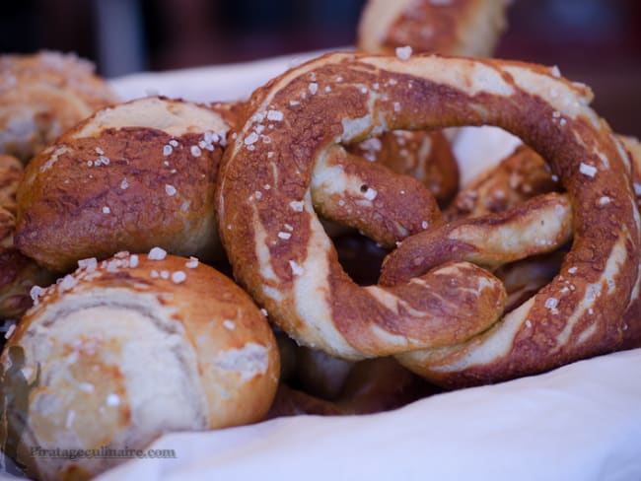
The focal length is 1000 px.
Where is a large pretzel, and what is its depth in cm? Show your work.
Pixel: (423, 103)
Edges: (219, 183), (636, 225)
Size in the image = √((636 - 219)² + (225 - 183)²) = 419 px
Actual size ≈ 13.6 cm
Depth = focal length × actual size / size in the image = 1000 × 13.6 / 419 = 32.5 cm
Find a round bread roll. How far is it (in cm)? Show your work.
Pixel: (124, 184)
Edges: (16, 234), (225, 141)
Size in the image = √((225 - 16)² + (234 - 141)²) = 229 px
Actual size ≈ 7.5 cm
Depth = focal length × actual size / size in the image = 1000 × 7.5 / 229 = 32.8 cm
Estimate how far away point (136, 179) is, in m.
0.322
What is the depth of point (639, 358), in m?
0.308
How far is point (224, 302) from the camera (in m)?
0.300
